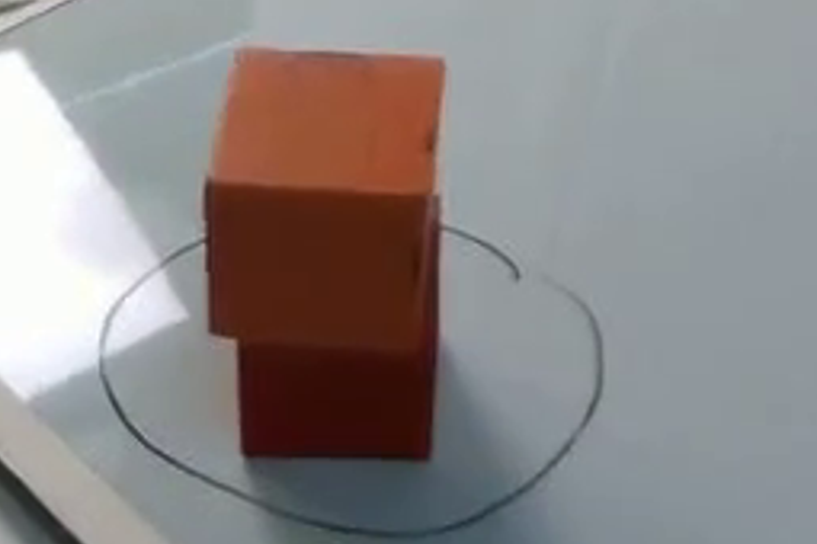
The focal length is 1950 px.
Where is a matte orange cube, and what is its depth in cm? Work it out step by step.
Pixel: (321, 200)
Edge pixels: (311, 343), (330, 56)
Apparent size = √((330 − 311)² + (343 − 56)²) = 288 px
True size ≈ 6.8 cm
Depth = focal length × true size / apparent size = 1950 × 6.8 / 288 = 46.0 cm
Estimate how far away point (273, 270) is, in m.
0.453
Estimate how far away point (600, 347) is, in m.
0.539
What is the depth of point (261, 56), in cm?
46.6
